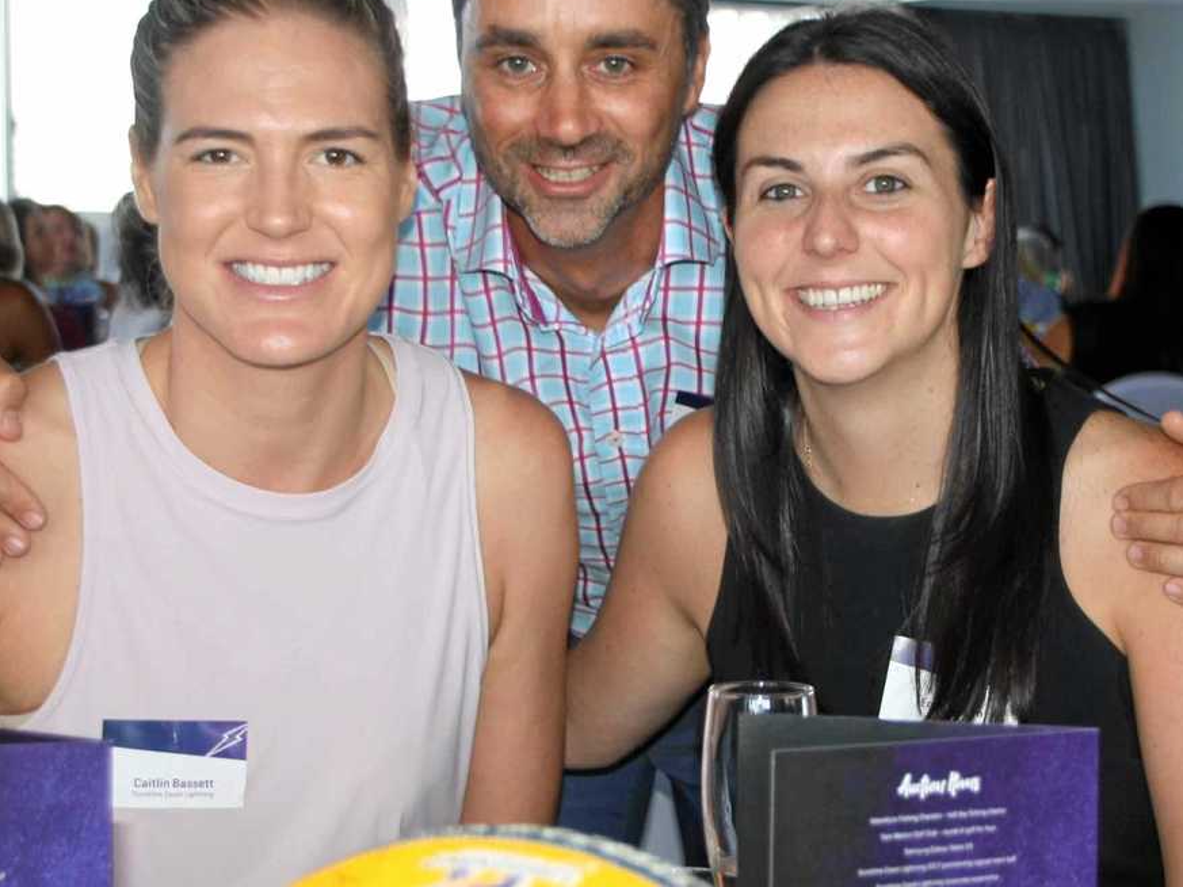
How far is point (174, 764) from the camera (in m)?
1.40
